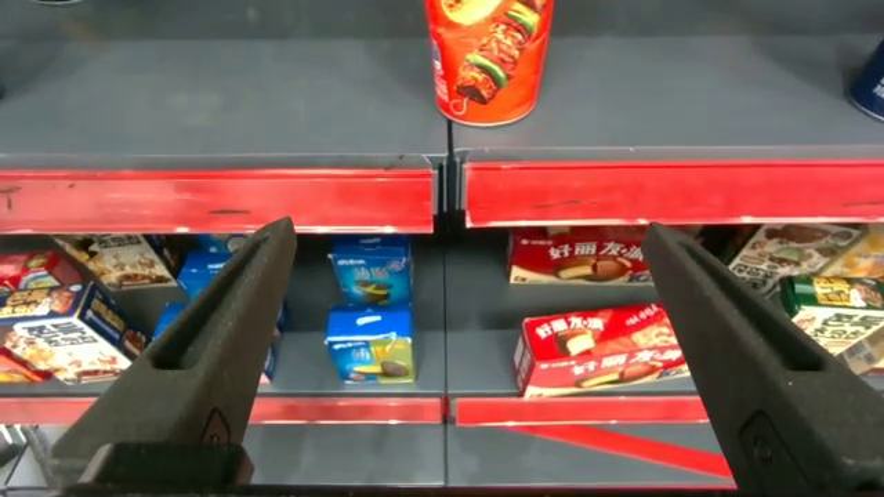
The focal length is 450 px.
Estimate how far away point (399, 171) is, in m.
0.287
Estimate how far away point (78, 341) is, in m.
0.537
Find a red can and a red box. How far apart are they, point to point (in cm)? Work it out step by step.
Red can: pixel (489, 33), depth: about 26.2 cm
Red box: pixel (609, 347), depth: about 53.5 cm
Gap across the image: about 29.9 cm
Depth gap = 53.5 - 26.2 = 27.3 cm
Distance = sqrt(gap across the image^2 + depth gap^2) = sqrt(29.9^2 + 27.3^2) = 40.5 cm
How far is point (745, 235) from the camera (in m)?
0.626
